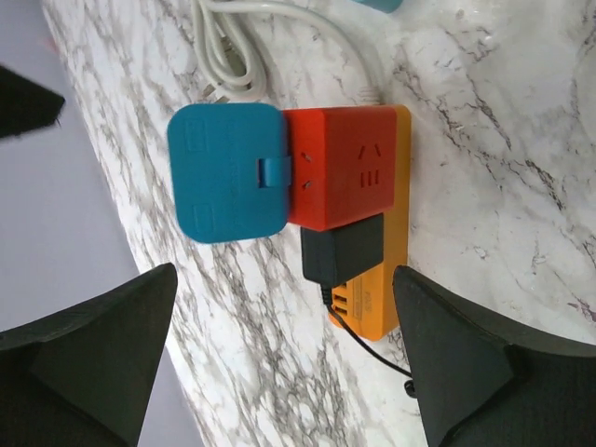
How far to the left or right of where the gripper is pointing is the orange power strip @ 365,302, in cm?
5.1 cm to the right
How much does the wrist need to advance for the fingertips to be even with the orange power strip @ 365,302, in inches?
1.6 in
